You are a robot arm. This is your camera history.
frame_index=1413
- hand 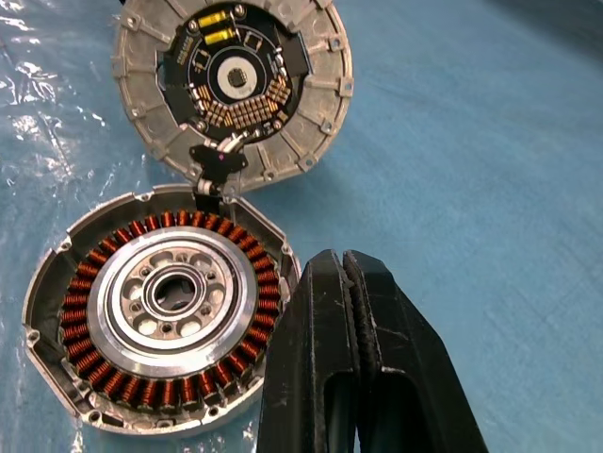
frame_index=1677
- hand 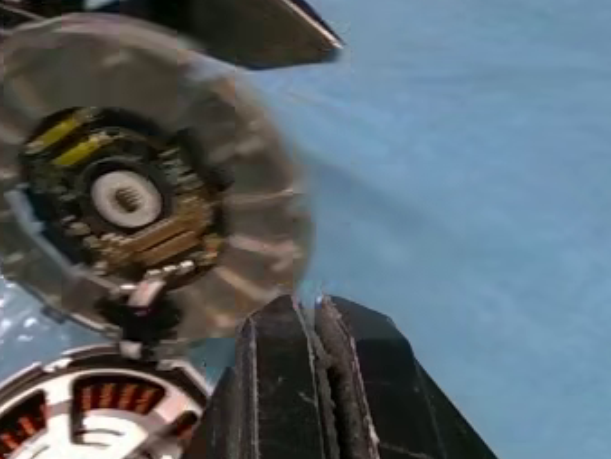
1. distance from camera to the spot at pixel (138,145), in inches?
around 5.9 inches
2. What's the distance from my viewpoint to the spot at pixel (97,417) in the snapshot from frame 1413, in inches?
around 4.4 inches
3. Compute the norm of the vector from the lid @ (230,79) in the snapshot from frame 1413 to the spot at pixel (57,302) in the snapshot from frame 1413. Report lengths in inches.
around 4.3 inches
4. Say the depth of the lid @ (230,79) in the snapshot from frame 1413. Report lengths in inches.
around 6.0 inches
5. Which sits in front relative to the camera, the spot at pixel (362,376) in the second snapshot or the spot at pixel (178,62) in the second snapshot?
the spot at pixel (362,376) in the second snapshot
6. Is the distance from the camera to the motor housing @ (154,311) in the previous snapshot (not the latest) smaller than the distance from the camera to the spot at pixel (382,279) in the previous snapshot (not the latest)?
nope
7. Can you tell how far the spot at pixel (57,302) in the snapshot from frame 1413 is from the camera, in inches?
around 5.3 inches
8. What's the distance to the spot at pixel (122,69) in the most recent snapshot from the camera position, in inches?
around 5.5 inches
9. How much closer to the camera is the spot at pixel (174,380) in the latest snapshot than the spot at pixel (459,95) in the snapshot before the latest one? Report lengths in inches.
4.6 inches
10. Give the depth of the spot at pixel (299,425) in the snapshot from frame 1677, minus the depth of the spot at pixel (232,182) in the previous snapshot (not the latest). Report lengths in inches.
-3.5 inches
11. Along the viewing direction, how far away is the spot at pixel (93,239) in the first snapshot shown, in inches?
around 5.8 inches
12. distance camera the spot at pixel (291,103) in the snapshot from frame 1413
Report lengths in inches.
around 6.2 inches
